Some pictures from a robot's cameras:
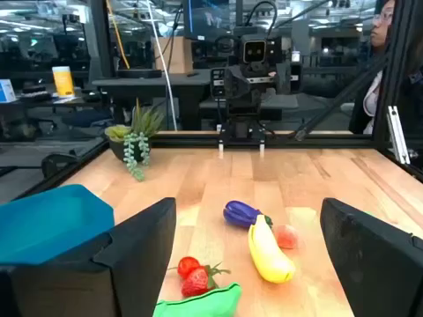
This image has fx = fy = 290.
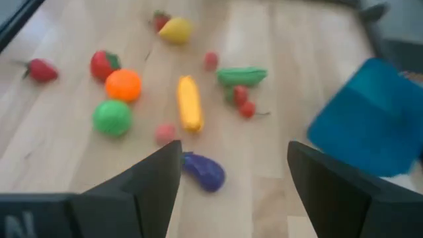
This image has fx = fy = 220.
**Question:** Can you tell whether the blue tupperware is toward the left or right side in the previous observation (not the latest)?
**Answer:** Left.

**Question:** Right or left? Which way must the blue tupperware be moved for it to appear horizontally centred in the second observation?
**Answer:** Left.

